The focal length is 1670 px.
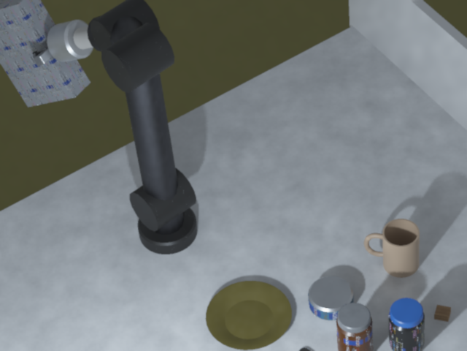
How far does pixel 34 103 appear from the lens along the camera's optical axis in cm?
338.3

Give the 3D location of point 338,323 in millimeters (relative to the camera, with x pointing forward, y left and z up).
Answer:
(3012, -190, -266)

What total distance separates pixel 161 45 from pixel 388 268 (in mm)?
638

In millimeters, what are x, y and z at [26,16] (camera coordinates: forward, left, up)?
(3232, 400, 307)

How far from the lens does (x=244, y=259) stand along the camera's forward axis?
325.8cm

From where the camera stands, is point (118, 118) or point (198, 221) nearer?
point (198, 221)

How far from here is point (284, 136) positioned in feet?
11.377

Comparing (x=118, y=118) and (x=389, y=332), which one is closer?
(x=389, y=332)

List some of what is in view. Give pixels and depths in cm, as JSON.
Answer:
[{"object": "can", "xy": [329, 297], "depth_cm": 313.5}, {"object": "jar", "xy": [406, 325], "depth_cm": 300.4}]

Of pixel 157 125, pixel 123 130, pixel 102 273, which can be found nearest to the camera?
pixel 157 125

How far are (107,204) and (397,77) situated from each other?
0.682 meters

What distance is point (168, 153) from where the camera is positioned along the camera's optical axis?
312.0 cm

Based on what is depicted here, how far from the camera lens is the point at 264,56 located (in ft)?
14.803

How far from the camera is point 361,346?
303.1cm

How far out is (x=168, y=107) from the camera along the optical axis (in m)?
4.411

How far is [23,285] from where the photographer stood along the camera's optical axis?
128.24 inches

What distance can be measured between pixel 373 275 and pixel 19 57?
2.691ft

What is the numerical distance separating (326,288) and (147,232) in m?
0.379
